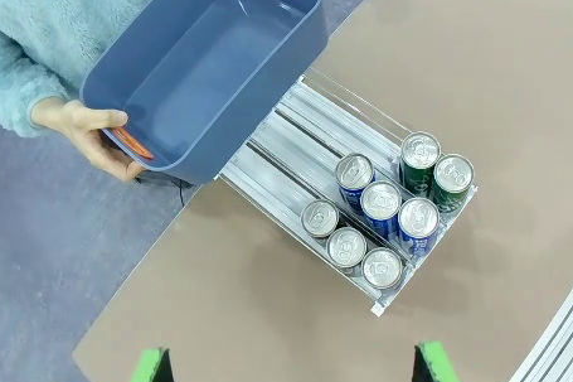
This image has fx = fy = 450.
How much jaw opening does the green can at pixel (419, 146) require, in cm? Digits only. 4.4
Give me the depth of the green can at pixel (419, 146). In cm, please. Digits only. 56.8
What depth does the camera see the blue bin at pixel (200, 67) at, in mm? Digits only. 594
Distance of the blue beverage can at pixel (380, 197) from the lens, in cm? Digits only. 56.2
